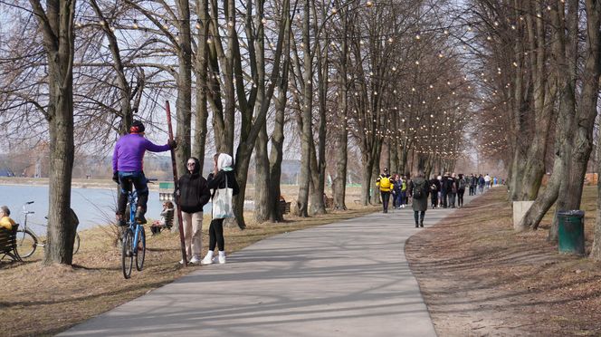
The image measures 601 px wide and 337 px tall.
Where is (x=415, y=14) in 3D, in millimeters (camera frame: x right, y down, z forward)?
(5167, -6869, 35406)

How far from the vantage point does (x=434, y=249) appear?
16.1 m

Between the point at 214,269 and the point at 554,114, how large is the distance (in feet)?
50.9

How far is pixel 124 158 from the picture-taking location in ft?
35.0

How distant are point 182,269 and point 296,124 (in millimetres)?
29414

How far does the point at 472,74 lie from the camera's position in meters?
37.2

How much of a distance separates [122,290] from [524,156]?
2367 centimetres

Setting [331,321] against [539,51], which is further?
[539,51]

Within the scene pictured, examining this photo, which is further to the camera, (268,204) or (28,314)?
(268,204)

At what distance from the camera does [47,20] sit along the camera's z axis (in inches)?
458

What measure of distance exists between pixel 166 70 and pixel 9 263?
7.12m

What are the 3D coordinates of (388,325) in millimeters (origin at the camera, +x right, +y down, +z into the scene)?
(816, 1452, 7312)

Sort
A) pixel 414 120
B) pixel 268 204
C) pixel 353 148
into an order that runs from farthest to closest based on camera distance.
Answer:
pixel 353 148
pixel 414 120
pixel 268 204

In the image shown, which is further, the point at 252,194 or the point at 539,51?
the point at 252,194

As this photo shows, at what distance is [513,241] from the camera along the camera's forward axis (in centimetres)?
1633

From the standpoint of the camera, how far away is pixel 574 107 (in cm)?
1650

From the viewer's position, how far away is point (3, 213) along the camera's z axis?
60.5 feet

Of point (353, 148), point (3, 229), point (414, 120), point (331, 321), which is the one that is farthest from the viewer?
point (353, 148)

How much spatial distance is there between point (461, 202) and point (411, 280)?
110 ft

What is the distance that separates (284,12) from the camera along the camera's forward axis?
2300cm

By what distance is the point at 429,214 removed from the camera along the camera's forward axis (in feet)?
105

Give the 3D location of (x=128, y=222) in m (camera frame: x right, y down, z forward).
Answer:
(-2.43, 0.76, 11.16)

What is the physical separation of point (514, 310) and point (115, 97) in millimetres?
14852
